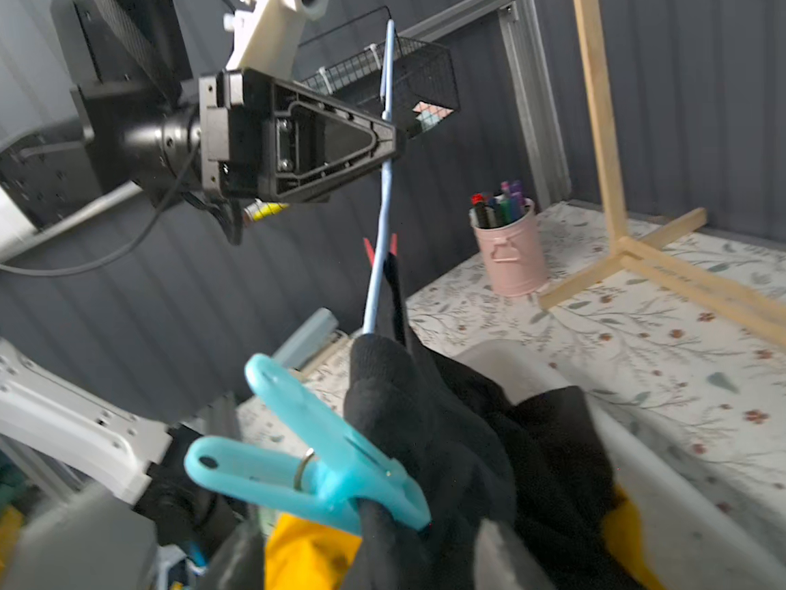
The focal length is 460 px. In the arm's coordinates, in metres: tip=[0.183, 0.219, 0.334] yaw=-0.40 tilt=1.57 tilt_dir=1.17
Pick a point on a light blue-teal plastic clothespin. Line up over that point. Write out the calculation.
Light blue-teal plastic clothespin: at (362, 478)
Going straight down, the gripper lands at: (384, 557)
Error right in the image ~ -0.002 m
Error up in the image ~ 0.013 m
Image right, in the arm's axes = (cos(yaw), sin(yaw)) = (cos(-0.40), sin(-0.40)) = (0.921, -0.389)
Image up, in the arm's axes = (-sin(yaw), cos(yaw)) = (0.389, 0.921)
Move = error right * image right + error up * image up = -0.002 * (0.921, -0.389) + 0.013 * (0.389, 0.921) = (0.003, 0.013) m
New position = tip + move = (0.183, 0.219) + (0.003, 0.013) = (0.186, 0.232) m
Distance to move = sqrt(0.003**2 + 0.013**2) = 0.013 m
Lined up already (within 0.02 m)? 0.013 < 0.02, so yes
